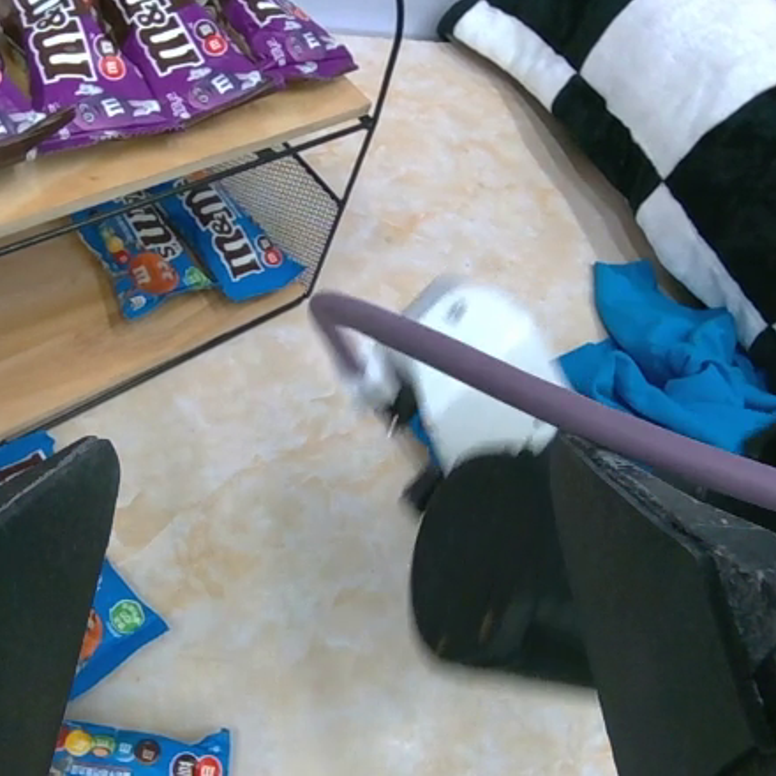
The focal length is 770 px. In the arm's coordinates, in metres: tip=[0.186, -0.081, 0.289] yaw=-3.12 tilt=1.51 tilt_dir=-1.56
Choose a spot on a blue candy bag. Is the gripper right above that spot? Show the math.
Blue candy bag: pixel (89, 741)
Where the gripper would land: (181, 727)
Error right in the image ≈ -0.041 m
Error up in the image ≈ -0.012 m
Image right, in the arm's axes = (cos(yaw), sin(yaw)) = (cos(-3.12), sin(-3.12)) = (-1.000, -0.022)
Image up, in the arm's axes = (-sin(yaw), cos(yaw)) = (0.022, -1.000)
Move = error right * image right + error up * image up = -0.041 * (-1.000, -0.022) + (-0.012) * (0.022, -1.000) = (0.041, 0.013) m
Target = tip + move = (0.186, -0.081) + (0.041, 0.013) = (0.227, -0.068) m
Distance to move = sqrt(0.041^2 + 0.013^2) = 0.043 m
Lined up (within 0.02 m)? 0.043 >= 0.02, so no
